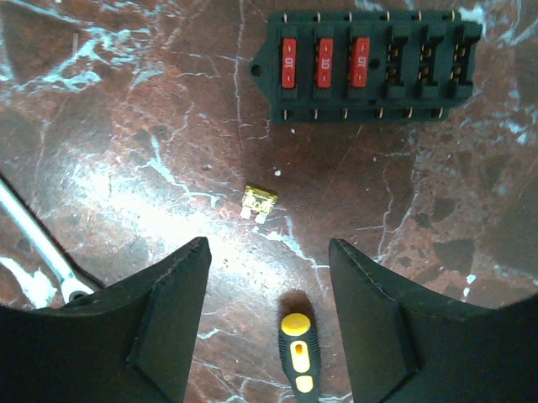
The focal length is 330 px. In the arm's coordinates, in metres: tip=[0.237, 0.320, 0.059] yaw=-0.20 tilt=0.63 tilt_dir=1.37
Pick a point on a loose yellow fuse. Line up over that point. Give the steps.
Loose yellow fuse: at (259, 201)
Going straight down, the gripper lands at: (262, 215)
Gap right in the picture ~ -0.001 m
Gap up in the picture ~ 0.009 m
Picture right, in the arm's axes = (cos(yaw), sin(yaw)) = (cos(-0.20), sin(-0.20)) = (0.980, -0.199)
Picture up, in the arm's axes = (-sin(yaw), cos(yaw)) = (0.199, 0.980)
Move = gap right * picture right + gap up * picture up = -0.001 * (0.980, -0.199) + 0.009 * (0.199, 0.980) = (0.001, 0.009) m
New position = tip + move = (0.237, 0.320) + (0.001, 0.009) = (0.238, 0.329) m
Distance to move = sqrt(0.001**2 + 0.009**2) = 0.009 m
Lined up to begin with (within 0.02 m)? 0.009 < 0.02, so yes
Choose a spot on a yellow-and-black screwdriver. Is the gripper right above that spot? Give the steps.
Yellow-and-black screwdriver: at (298, 353)
Going straight down, the gripper lands at: (262, 215)
Gap right in the picture ~ 0.021 m
Gap up in the picture ~ -0.077 m
Picture right, in the arm's axes = (cos(yaw), sin(yaw)) = (cos(-0.20), sin(-0.20)) = (0.980, -0.199)
Picture up, in the arm's axes = (-sin(yaw), cos(yaw)) = (0.199, 0.980)
Move = gap right * picture right + gap up * picture up = 0.021 * (0.980, -0.199) + (-0.077) * (0.199, 0.980) = (0.005, -0.080) m
New position = tip + move = (0.237, 0.320) + (0.005, -0.080) = (0.242, 0.240) m
Distance to move = sqrt(0.005**2 + (-0.080)**2) = 0.080 m
Lined up (within 0.02 m)? 0.080 >= 0.02, so no
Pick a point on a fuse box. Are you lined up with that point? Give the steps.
Fuse box: at (370, 67)
Going straight down, the gripper lands at: (262, 215)
Gap right in the picture ~ 0.051 m
Gap up in the picture ~ 0.077 m
Picture right, in the arm's axes = (cos(yaw), sin(yaw)) = (cos(-0.20), sin(-0.20)) = (0.980, -0.199)
Picture up, in the arm's axes = (-sin(yaw), cos(yaw)) = (0.199, 0.980)
Move = gap right * picture right + gap up * picture up = 0.051 * (0.980, -0.199) + 0.077 * (0.199, 0.980) = (0.065, 0.065) m
New position = tip + move = (0.237, 0.320) + (0.065, 0.065) = (0.302, 0.385) m
Distance to move = sqrt(0.065**2 + 0.065**2) = 0.092 m
Lined up (within 0.02 m)? 0.092 >= 0.02, so no
